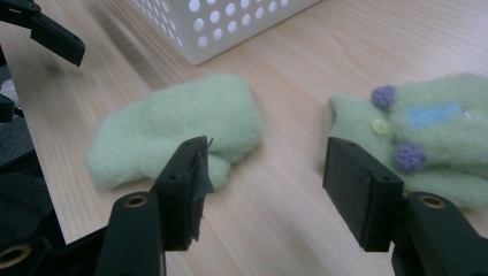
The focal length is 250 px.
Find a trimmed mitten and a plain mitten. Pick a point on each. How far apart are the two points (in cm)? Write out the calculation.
Trimmed mitten: at (437, 138), depth ≈ 13.5 cm
Plain mitten: at (173, 130), depth ≈ 15.9 cm
Offset in the image plane ≈ 15.1 cm
Depth offset = 15.9 − 13.5 = 2.4 cm
Total distance = √(offset in the image plane² + depth offset²) = √(15.1² + 2.4²) = 15.3 cm
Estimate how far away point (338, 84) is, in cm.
19.8
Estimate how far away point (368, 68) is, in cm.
20.5
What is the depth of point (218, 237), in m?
0.143
